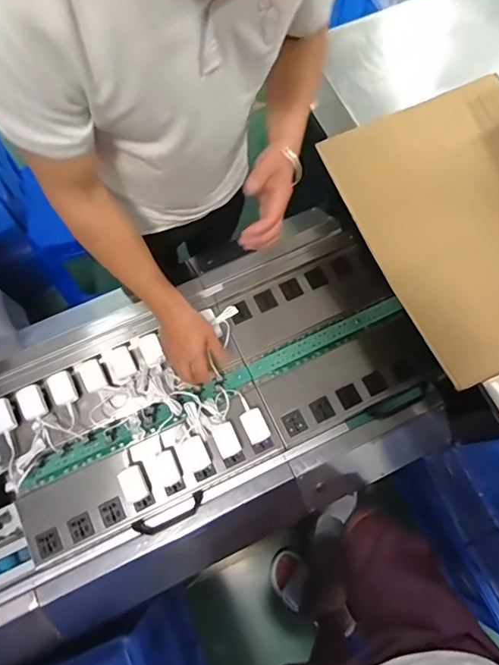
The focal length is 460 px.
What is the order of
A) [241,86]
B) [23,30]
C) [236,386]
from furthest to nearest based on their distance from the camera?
[236,386] > [241,86] > [23,30]

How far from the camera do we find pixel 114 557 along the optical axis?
82.2 cm

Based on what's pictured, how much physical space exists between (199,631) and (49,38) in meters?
1.451

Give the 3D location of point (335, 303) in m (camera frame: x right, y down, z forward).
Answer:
(0.181, -0.061, 0.961)

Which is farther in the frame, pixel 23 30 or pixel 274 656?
pixel 274 656

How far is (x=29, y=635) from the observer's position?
2.618ft

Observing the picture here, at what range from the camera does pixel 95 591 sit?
3.358 feet

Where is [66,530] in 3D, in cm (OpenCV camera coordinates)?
(-32.8, 35.4, 82.3)

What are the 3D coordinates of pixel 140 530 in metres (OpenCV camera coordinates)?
(-0.197, 0.359, 0.834)

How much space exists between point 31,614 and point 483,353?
90.7 centimetres

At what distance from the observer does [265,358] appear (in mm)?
927

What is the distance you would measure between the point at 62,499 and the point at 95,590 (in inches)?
13.01

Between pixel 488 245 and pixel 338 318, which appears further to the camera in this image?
pixel 338 318

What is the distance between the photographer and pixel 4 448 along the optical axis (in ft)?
2.765

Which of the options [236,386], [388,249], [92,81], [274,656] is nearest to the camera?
[92,81]

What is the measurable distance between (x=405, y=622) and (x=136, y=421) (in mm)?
522

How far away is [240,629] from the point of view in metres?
1.368

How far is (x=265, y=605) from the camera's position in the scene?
141.1 centimetres

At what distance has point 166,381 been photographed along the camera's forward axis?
33.49 inches

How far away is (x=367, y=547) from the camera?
79.8 centimetres

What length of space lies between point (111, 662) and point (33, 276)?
40.10 inches

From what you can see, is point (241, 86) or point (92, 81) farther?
point (241, 86)

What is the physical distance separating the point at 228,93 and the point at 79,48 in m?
0.220
